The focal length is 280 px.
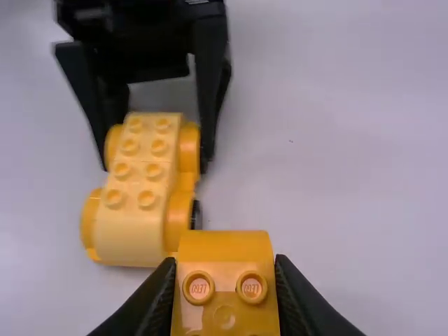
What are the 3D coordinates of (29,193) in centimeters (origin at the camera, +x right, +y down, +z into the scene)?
(-12.9, 1.5, 18.0)

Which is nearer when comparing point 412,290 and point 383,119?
point 412,290

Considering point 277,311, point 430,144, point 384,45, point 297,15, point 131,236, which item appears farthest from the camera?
point 297,15

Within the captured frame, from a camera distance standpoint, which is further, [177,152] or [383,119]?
[383,119]

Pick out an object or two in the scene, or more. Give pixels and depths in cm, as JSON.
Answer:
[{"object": "small orange-yellow block", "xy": [224, 287], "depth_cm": 8.4}]

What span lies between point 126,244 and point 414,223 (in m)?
0.165

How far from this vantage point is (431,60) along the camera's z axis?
9.83 inches

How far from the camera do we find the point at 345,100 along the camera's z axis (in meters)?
0.222

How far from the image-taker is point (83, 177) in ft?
0.610

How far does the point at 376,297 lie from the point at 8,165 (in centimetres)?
24.8

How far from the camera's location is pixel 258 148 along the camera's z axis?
7.76 inches

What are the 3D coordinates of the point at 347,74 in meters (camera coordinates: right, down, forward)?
(0.107, -0.085, 0.240)

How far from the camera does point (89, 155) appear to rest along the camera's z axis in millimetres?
196

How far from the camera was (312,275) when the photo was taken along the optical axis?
14.9cm

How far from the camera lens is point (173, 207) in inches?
5.41

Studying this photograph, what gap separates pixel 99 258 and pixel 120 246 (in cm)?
1.6

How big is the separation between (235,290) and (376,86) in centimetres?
22.3

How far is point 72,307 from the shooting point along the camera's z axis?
0.142 metres
